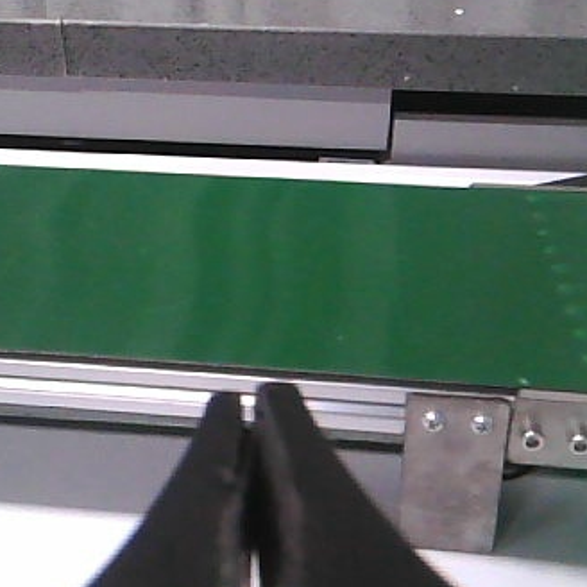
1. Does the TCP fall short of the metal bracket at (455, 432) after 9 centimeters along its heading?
yes
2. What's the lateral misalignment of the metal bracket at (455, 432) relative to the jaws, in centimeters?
6.6 to the right
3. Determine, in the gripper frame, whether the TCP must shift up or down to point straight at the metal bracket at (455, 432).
down
